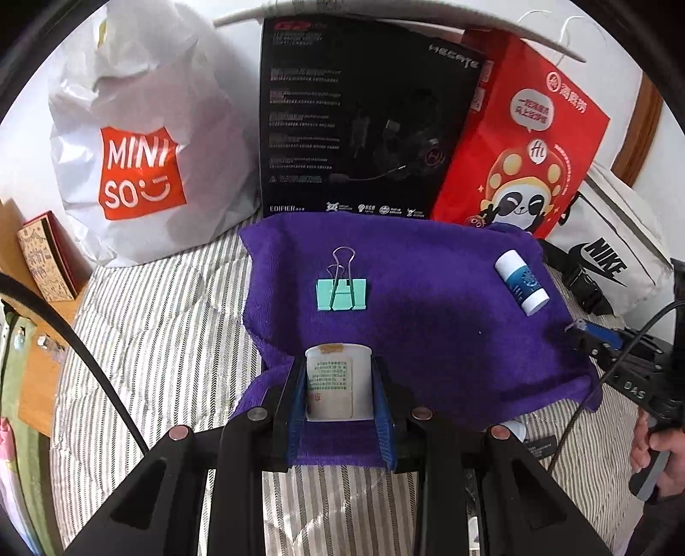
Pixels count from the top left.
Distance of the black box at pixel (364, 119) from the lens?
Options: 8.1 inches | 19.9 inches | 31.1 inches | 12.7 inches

8.1 inches

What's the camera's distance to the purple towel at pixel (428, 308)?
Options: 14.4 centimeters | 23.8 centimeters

23.8 centimeters

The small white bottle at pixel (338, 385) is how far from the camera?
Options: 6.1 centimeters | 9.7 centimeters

9.7 centimeters

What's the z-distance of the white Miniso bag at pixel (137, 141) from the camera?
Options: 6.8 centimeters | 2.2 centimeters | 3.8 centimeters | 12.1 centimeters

12.1 centimeters

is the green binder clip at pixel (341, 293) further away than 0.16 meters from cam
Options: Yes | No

Yes

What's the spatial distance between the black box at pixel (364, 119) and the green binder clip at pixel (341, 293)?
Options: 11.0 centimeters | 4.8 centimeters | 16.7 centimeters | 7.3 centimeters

16.7 centimeters

